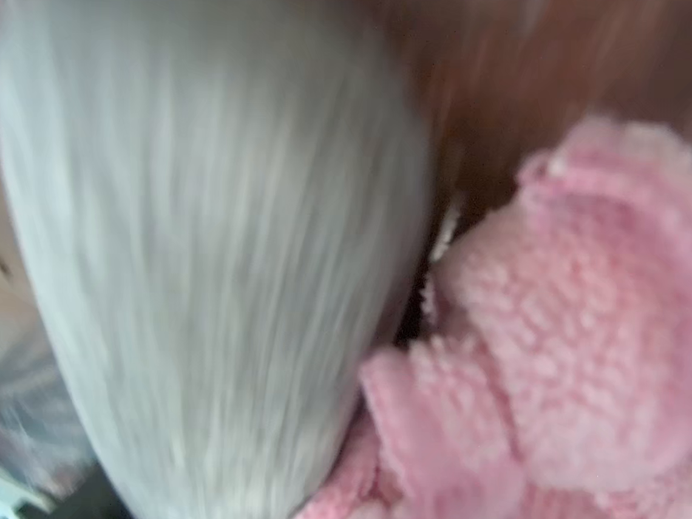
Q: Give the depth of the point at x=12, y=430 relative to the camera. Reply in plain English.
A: 0.285 meters or so.
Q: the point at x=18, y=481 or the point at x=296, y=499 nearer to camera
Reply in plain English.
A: The point at x=296, y=499 is nearer the lens.
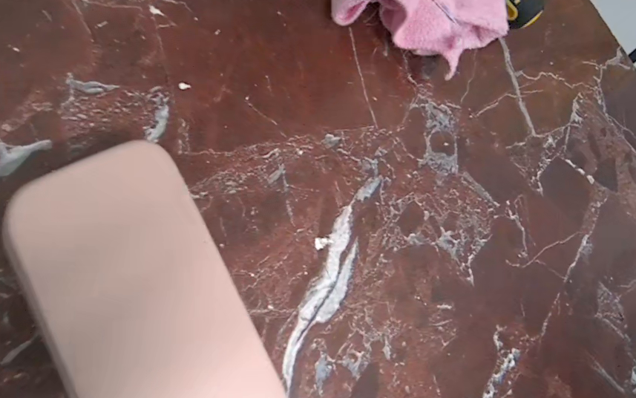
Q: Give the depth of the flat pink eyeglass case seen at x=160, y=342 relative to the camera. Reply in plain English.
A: 0.177 meters or so.
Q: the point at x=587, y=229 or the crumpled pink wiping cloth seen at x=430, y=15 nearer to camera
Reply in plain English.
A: The crumpled pink wiping cloth seen at x=430, y=15 is nearer the lens.
